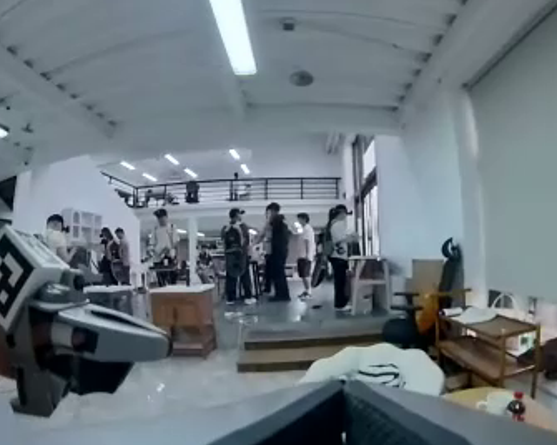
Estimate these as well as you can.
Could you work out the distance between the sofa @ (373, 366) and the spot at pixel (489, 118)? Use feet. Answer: 6.9 feet
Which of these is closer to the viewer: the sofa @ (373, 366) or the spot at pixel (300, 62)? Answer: the sofa @ (373, 366)
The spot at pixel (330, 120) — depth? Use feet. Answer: 9.8 feet
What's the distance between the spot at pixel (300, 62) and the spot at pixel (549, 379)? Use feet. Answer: 10.1 feet
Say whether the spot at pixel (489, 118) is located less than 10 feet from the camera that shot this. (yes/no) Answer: yes
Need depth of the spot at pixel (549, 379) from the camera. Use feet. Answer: 2.0 feet
